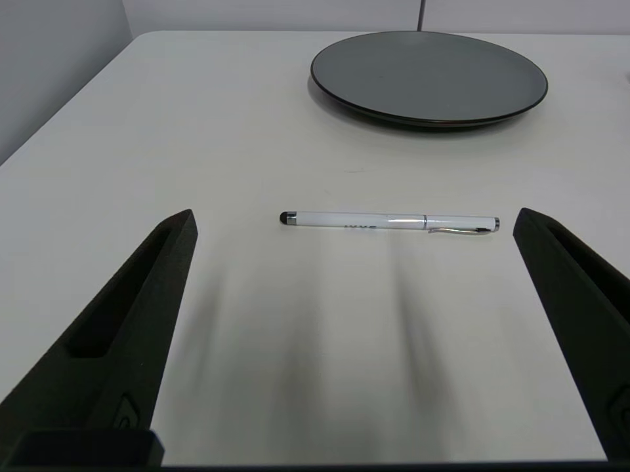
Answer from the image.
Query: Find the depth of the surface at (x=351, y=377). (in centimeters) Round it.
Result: 20cm
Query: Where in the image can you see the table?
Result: (x=67, y=196)
